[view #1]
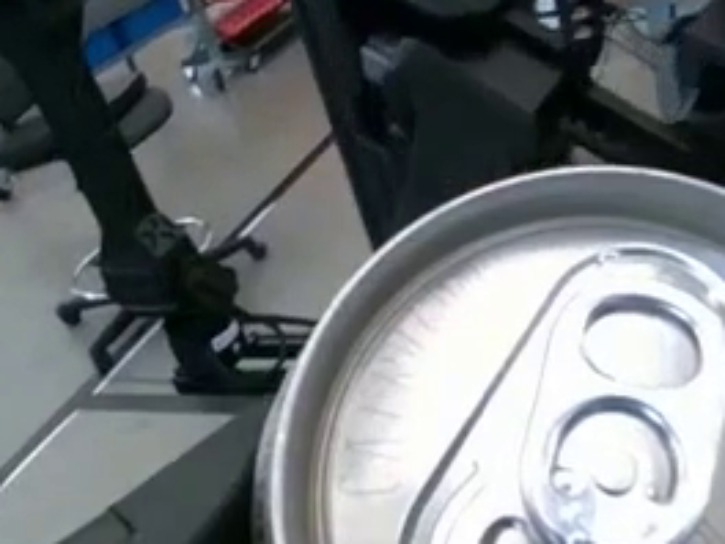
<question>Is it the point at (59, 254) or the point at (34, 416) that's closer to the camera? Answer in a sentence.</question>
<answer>That would be the point at (34, 416).</answer>
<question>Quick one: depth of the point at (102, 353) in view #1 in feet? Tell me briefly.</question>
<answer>9.2 feet from the camera.</answer>
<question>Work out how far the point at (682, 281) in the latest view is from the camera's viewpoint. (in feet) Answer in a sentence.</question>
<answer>That's 0.3 feet.</answer>
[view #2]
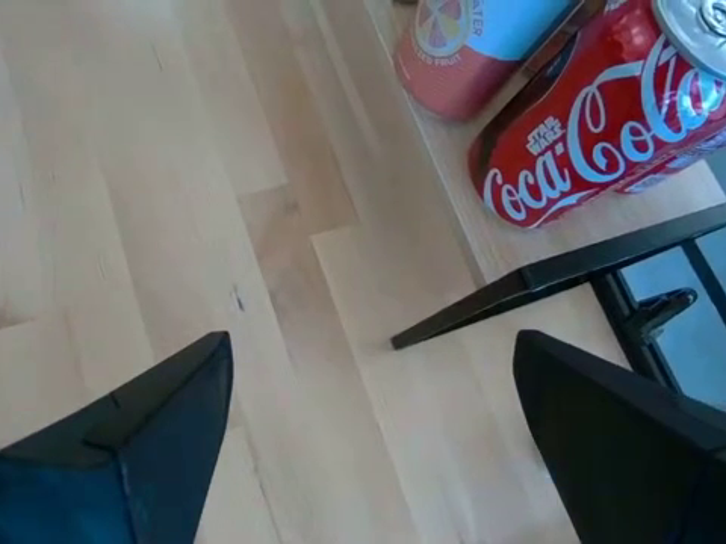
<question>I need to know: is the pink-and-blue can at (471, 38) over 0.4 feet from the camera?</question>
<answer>Yes</answer>
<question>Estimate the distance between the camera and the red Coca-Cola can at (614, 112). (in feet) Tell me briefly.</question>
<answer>Around 0.6 feet.</answer>
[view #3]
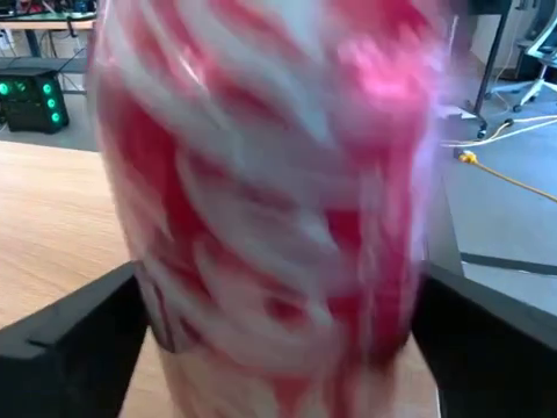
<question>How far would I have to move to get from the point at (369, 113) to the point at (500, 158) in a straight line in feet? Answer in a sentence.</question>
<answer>It comes to 9.5 feet.</answer>
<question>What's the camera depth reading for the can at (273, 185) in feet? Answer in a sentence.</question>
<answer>It's roughly 0.2 feet from the lens.</answer>
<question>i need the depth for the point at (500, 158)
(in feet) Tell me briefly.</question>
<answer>Maybe 8.4 feet.</answer>
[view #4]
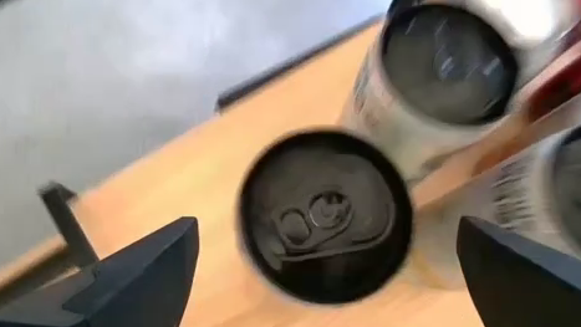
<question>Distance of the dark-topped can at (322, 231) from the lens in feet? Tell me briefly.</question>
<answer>Roughly 0.4 feet from the viewpoint.</answer>
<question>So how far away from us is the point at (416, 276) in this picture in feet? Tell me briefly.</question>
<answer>About 0.8 feet.</answer>
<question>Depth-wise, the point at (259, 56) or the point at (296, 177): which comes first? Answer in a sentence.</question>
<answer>I'd say the point at (296, 177).</answer>
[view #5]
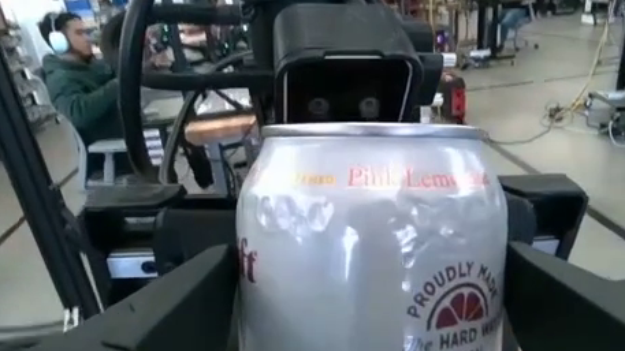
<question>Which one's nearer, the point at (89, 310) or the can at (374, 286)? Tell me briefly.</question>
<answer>The can at (374, 286), it seems.</answer>
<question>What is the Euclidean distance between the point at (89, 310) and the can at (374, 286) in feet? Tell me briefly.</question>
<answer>Around 2.2 feet, point to point.</answer>
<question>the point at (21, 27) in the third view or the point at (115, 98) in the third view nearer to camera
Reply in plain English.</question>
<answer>The point at (115, 98) in the third view, by the look of it.</answer>
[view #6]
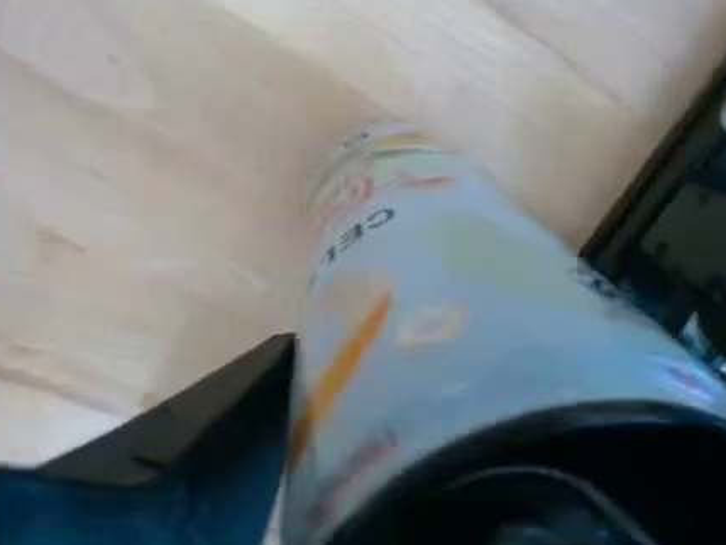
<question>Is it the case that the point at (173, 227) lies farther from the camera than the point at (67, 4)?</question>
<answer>Yes</answer>
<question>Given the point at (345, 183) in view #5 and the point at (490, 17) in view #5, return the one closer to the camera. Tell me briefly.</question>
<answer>Closer: the point at (345, 183) in view #5</answer>
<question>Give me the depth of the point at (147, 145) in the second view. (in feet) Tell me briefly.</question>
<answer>Close to 1.3 feet.</answer>
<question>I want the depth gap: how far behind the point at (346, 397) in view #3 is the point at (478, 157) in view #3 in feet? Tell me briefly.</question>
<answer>By about 8.2 feet.</answer>
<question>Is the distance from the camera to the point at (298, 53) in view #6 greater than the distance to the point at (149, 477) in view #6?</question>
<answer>Yes</answer>
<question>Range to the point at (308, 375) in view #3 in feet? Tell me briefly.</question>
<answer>Maybe 0.3 feet.</answer>
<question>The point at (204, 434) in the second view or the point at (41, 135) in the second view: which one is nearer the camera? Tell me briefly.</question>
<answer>The point at (204, 434) in the second view, I think.</answer>
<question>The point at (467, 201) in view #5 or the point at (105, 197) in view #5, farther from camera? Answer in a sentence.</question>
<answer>The point at (105, 197) in view #5 is farther.</answer>
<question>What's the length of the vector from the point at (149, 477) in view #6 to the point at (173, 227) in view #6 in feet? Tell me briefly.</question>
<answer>Somewhere around 0.5 feet.</answer>
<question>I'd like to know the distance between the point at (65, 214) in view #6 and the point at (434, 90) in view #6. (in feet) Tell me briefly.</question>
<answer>Best guess: 0.4 feet.</answer>
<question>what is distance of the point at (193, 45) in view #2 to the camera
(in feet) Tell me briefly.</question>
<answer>Close to 1.4 feet.</answer>
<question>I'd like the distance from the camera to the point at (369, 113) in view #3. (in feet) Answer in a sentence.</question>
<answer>It's 0.2 feet away.</answer>
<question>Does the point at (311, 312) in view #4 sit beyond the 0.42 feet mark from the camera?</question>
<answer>Yes</answer>
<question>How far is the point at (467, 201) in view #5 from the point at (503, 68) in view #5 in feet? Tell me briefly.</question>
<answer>approx 18.5 feet</answer>
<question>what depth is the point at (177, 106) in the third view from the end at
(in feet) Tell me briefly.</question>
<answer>Maybe 4.4 feet.</answer>
